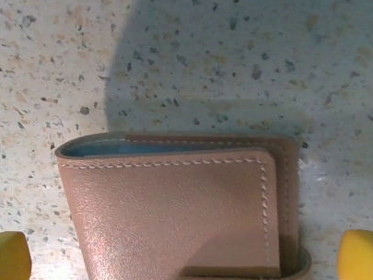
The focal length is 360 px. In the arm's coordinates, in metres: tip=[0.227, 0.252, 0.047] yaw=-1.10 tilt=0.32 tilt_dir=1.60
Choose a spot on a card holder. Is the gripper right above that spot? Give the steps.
Card holder: pixel (176, 224)
Going straight down, the gripper lands at: (199, 213)
Gap right in the picture ~ -0.007 m
Gap up in the picture ~ -0.005 m
Picture right, in the arm's axes = (cos(yaw), sin(yaw)) = (cos(-1.10), sin(-1.10)) = (0.454, -0.891)
Picture up, in the arm's axes = (-sin(yaw), cos(yaw)) = (0.891, 0.454)
Move = gap right * picture right + gap up * picture up = -0.007 * (0.454, -0.891) + (-0.005) * (0.891, 0.454) = (-0.008, 0.004) m
Target = tip + move = (0.227, 0.252) + (-0.008, 0.004) = (0.219, 0.256) m
Length of the move = sqrt((-0.008)**2 + 0.004**2) = 0.009 m
Lined up (within 0.02 m)? 0.009 < 0.02, so yes
